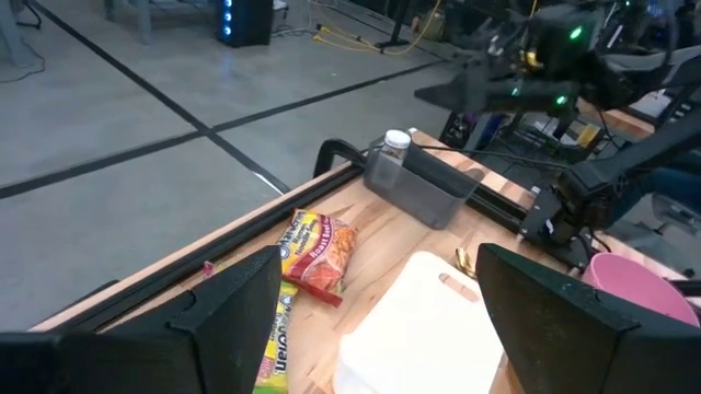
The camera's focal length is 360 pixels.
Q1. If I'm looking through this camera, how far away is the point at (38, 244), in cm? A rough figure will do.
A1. 139 centimeters

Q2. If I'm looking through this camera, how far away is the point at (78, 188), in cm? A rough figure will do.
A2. 166 centimeters

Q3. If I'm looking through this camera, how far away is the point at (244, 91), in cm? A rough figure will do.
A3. 289 centimeters

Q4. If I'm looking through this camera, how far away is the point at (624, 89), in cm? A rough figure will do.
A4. 44 centimeters

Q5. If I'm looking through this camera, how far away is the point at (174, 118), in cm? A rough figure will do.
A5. 233 centimeters

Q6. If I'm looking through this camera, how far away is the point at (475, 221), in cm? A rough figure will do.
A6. 68 centimeters

